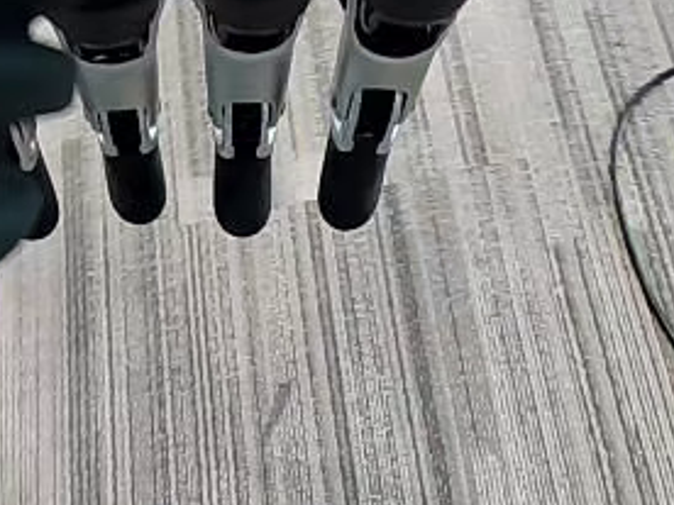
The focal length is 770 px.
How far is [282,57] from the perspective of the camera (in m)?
0.136

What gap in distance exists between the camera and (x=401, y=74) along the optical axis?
141 millimetres

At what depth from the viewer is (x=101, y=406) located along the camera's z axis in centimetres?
58.7

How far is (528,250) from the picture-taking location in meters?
0.629

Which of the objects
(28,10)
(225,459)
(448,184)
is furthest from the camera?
(448,184)

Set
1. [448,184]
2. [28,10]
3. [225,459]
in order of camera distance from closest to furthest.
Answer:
[28,10] → [225,459] → [448,184]

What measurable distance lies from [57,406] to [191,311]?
0.441 feet

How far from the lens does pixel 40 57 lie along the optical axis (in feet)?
0.244

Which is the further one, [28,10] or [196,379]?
[196,379]

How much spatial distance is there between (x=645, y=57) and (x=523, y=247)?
19.8 cm

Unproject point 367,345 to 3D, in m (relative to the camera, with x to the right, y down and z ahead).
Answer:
(0.023, 0.071, 0.596)

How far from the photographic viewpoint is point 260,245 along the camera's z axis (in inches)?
25.41

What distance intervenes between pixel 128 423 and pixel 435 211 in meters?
0.296

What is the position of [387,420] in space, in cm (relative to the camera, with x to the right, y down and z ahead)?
(3.7, 12.3, 56.5)

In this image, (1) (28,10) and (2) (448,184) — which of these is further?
(2) (448,184)

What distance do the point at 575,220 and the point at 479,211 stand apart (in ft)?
0.229

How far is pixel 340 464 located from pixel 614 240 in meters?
0.266

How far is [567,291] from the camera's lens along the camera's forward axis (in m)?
0.611

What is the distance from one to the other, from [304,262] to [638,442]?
0.275 metres

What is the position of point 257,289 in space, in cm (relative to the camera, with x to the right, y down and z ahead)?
(-6.4, 2.9, 62.6)

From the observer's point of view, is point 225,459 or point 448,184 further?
point 448,184

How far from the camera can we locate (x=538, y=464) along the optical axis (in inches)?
21.40

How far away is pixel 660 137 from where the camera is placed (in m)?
0.675
